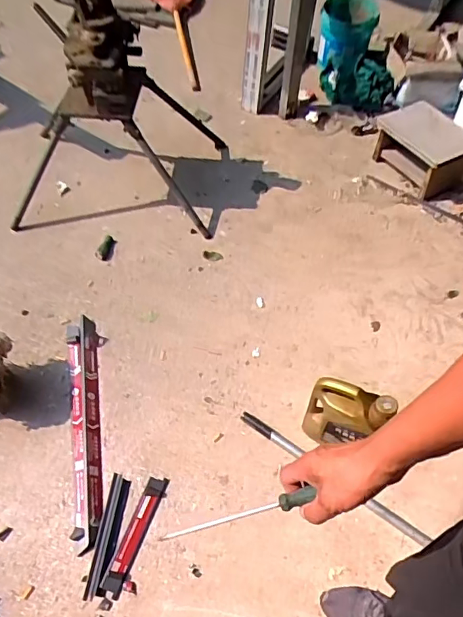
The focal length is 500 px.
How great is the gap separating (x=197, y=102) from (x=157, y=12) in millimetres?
568

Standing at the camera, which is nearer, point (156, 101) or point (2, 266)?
point (2, 266)

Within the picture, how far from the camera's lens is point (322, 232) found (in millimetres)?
1777

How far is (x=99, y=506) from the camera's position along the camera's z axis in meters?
1.188

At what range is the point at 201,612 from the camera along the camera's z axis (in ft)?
3.477

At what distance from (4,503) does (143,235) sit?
37.09 inches

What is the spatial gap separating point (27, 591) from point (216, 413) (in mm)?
653

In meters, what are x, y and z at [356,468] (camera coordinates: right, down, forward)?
(0.124, 0.160, 0.484)

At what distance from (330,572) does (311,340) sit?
67.4 centimetres

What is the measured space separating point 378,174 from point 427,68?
62.5 cm

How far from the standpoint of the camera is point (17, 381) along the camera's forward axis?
4.540ft

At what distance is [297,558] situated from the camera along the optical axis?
1154 mm

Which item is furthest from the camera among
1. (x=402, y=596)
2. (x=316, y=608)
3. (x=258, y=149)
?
(x=258, y=149)

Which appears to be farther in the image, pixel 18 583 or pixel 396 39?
pixel 396 39

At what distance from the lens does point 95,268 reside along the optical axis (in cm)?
161.5

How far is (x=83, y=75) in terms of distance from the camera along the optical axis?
57.36 inches

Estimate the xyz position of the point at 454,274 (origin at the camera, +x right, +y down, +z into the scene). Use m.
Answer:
(0.726, -0.099, 1.722)

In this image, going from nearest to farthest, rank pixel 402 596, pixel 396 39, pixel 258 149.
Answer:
pixel 402 596 < pixel 258 149 < pixel 396 39

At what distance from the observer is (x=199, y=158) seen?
1.981 meters

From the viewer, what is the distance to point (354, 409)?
1.181 m

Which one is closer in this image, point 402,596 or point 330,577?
point 402,596

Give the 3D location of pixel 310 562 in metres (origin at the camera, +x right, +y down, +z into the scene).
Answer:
(0.195, 0.620, 1.150)

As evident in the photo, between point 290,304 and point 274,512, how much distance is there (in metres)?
0.672
